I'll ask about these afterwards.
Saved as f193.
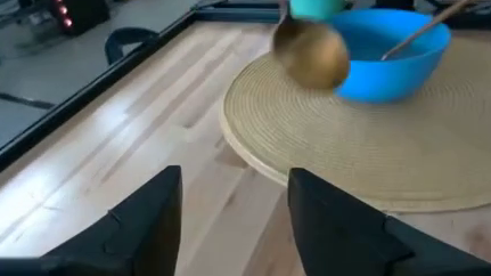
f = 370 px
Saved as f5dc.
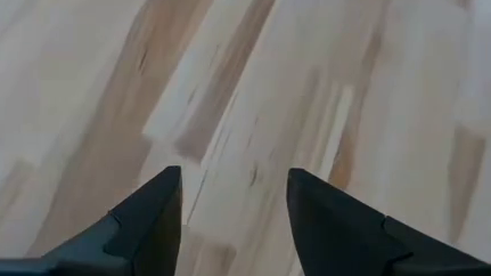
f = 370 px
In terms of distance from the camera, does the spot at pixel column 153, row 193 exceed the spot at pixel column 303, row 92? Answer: no
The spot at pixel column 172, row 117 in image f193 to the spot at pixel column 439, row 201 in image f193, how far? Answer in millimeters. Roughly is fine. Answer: 327mm
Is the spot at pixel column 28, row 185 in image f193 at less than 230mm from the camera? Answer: no
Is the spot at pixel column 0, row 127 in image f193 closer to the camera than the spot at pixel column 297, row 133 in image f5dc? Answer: no
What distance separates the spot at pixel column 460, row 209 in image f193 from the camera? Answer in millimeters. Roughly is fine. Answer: 340mm
